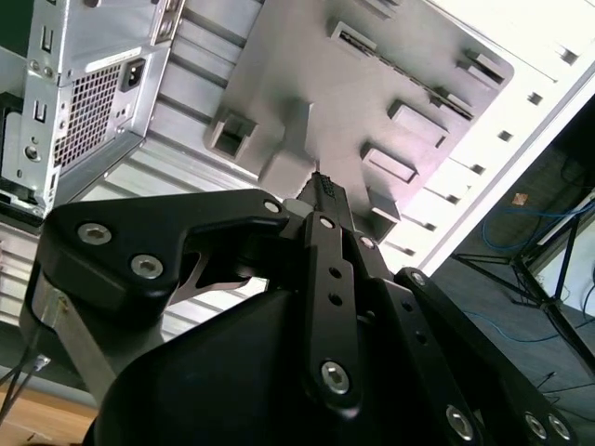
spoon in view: No.
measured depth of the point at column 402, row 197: 0.386 m.
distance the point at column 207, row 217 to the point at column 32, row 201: 0.183 m.
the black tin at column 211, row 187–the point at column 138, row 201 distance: Not visible.
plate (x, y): column 325, row 83
